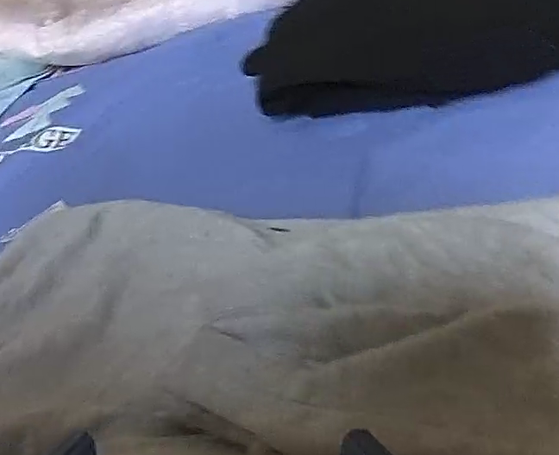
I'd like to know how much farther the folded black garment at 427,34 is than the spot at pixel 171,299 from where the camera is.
Depth difference is 15.9 cm.
